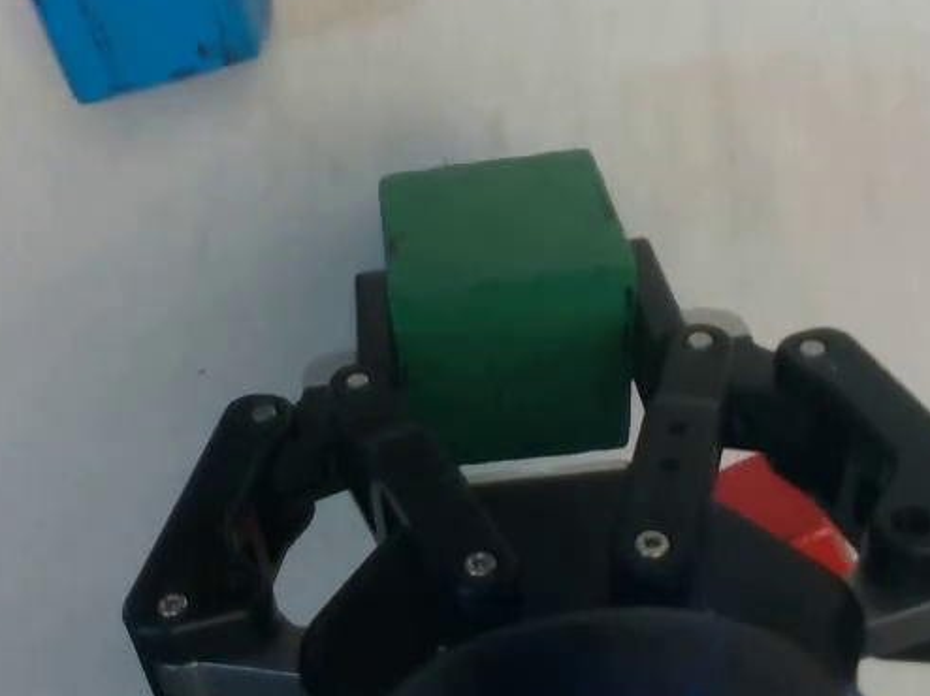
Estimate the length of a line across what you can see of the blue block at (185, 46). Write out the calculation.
Physical size ≈ 5.0 cm
Opposite edges: (55, 46), (260, 46)
Size in pixels = 260 - 55 = 205 px
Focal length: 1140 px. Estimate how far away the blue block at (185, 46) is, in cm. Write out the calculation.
Depth = focal length * physical size / size in pixels = 1140 * 5.0 / 205 = 27.8 cm
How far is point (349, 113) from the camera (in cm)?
33.9
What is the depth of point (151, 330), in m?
0.389
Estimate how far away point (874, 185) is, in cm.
34.9
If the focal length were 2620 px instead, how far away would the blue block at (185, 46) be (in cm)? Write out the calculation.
Depth = focal length * physical size / size in pixels = 2620 * 5.0 / 205 = 63.9 cm
